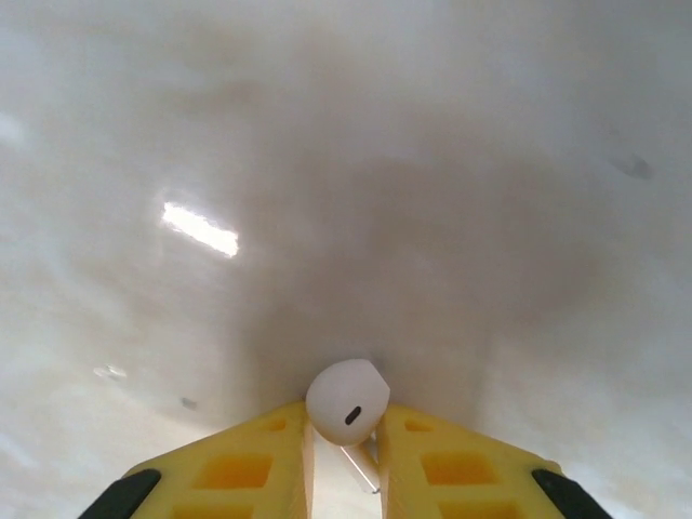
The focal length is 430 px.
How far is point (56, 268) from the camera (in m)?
0.080
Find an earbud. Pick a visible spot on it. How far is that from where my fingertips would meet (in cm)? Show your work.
Where the fingertips would meet: pixel (349, 424), depth ≈ 9.3 cm
Earbud: pixel (347, 399), depth ≈ 8.3 cm
Ahead = object depth − fingertip depth = 8.3 − 9.3 = -1.0 cm
Right of the fingertips ≈ 0.0 cm
Down from the fingertips ≈ -0.9 cm
Distance = √(ahead² + right² + down²) = √((-1.0)² + 0.0² + (-0.9)²) = 1.3 cm
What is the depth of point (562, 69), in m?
0.064
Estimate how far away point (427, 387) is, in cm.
8.8
